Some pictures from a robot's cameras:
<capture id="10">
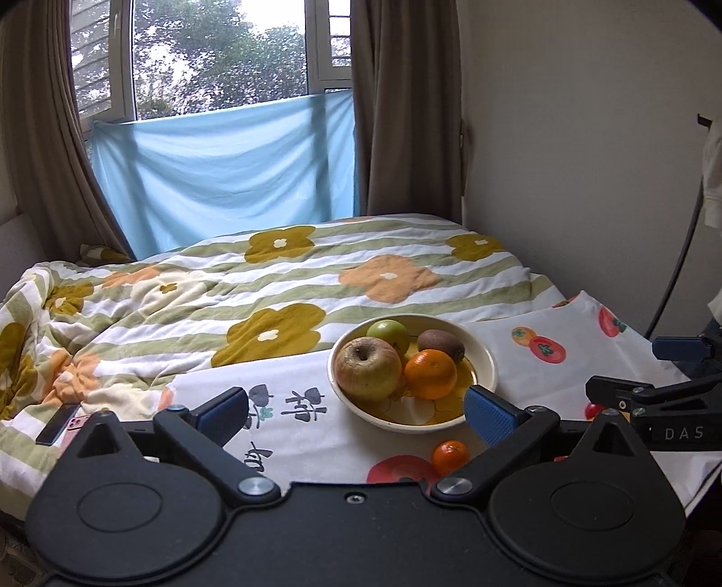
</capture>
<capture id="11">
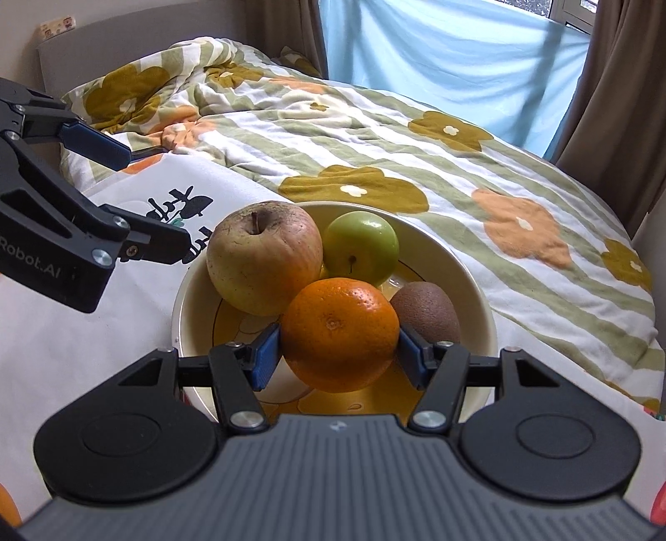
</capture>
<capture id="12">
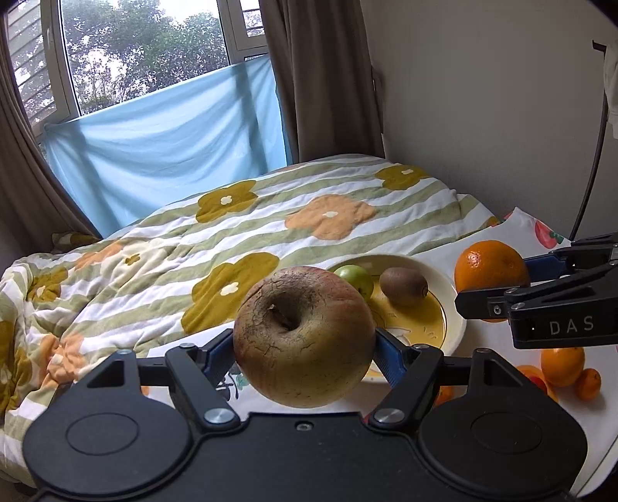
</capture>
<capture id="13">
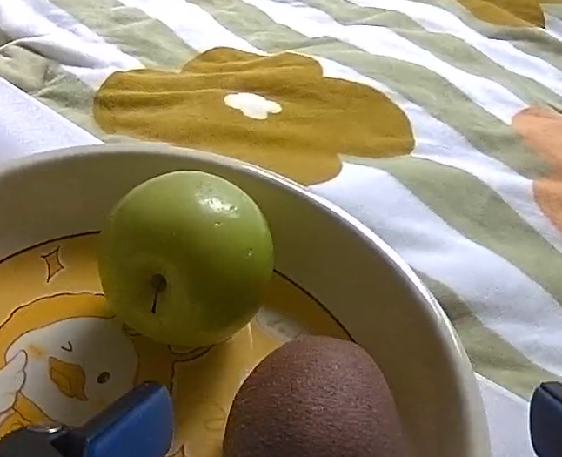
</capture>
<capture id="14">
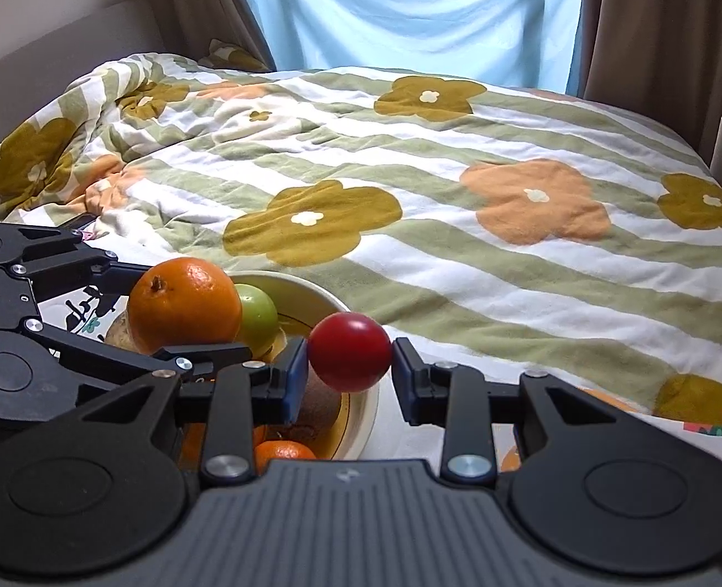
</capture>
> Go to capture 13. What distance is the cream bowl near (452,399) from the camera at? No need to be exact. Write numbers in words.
eighteen centimetres
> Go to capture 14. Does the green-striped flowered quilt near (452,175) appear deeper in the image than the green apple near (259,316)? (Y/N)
Y
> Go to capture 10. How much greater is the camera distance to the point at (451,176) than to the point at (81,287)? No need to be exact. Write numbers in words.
fifty-seven centimetres
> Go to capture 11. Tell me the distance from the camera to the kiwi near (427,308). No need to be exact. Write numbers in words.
eighteen centimetres
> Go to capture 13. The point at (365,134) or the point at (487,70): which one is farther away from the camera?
the point at (487,70)
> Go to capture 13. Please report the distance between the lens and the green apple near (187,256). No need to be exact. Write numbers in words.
eighteen centimetres
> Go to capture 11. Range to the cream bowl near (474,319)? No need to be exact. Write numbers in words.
nineteen centimetres
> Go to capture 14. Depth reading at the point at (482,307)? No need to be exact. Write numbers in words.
fifty-five centimetres
